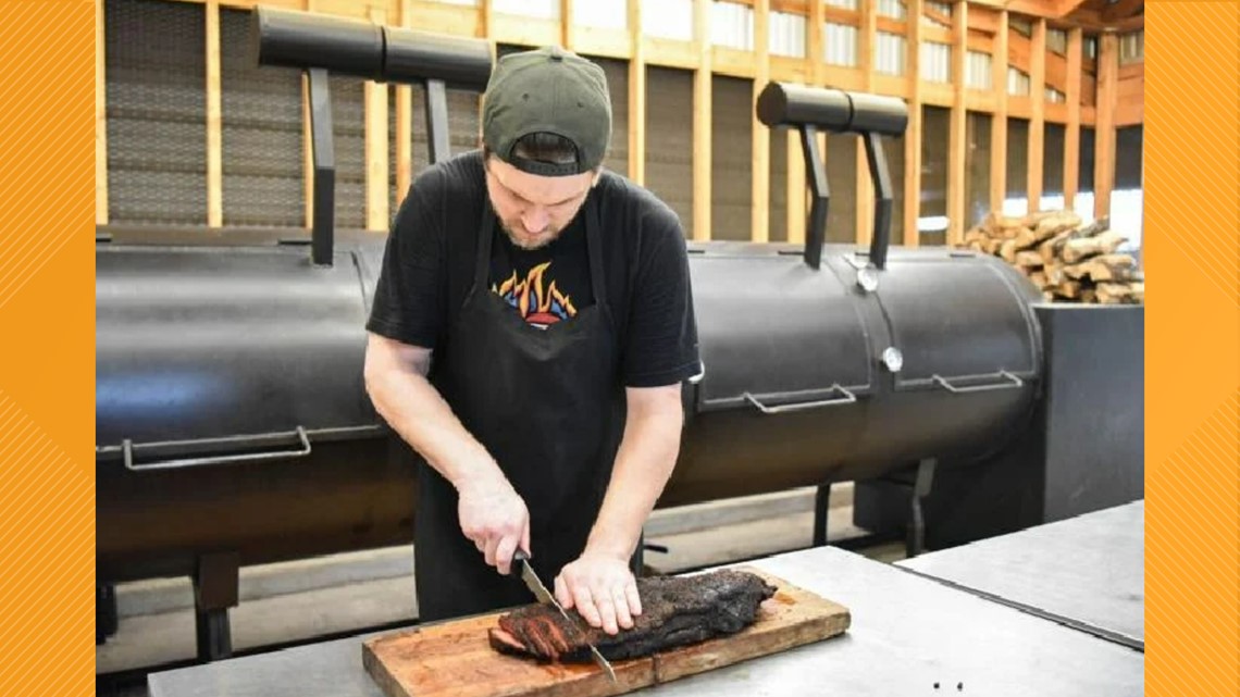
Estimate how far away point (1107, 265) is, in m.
4.578
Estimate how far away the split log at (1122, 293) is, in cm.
451.6
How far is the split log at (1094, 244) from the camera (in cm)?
470.3
